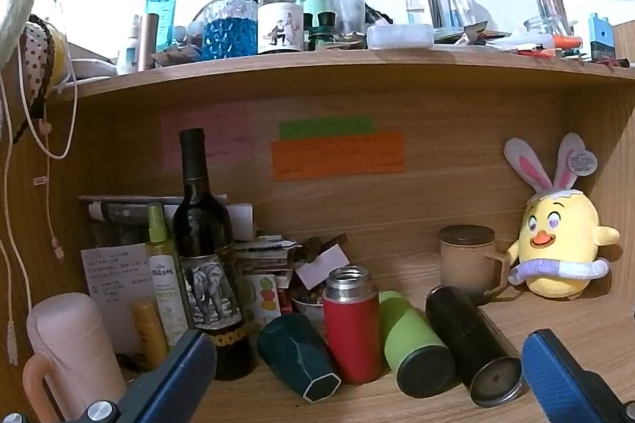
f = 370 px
A list sorted from nearest to farthest from the camera puts the brown mug @ x=467, y=247 before the black tumbler @ x=487, y=366. Is that order correct or wrong?
Wrong
Which way, leftward or rightward in the camera's view, must the black tumbler @ x=487, y=366 be slid to knock into the dark teal cup @ x=291, y=344?
Leftward
If the arm swaps the places of the green tumbler @ x=421, y=360 and the yellow plush chick @ x=560, y=231, which way does the yellow plush chick @ x=560, y=231 travel in the image, left or right?
Left
Picture a shutter sliding down over the image from the top. Which gets covered first: the green tumbler @ x=421, y=360 or the brown mug @ x=467, y=247?
The brown mug
Would a person facing the camera see the brown mug @ x=467, y=247 to the right of the dark teal cup @ x=291, y=344?
No
